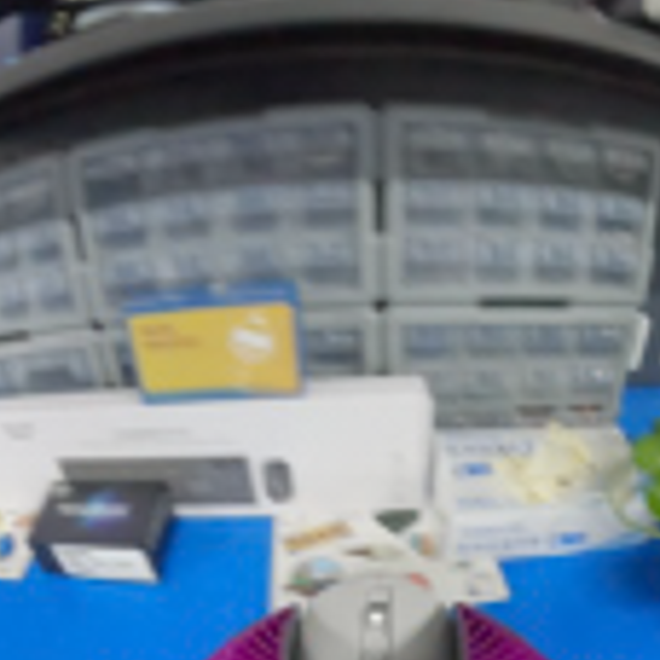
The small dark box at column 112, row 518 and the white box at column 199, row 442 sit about 0.115 m from each other.
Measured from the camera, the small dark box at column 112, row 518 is 0.429 m away.
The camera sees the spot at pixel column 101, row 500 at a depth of 0.452 m.
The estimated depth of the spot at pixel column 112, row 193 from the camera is 0.429 m.
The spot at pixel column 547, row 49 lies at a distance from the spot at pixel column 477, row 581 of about 0.465 m.
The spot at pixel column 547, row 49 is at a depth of 0.340 m.
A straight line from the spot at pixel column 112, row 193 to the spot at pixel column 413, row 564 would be 0.441 m long.
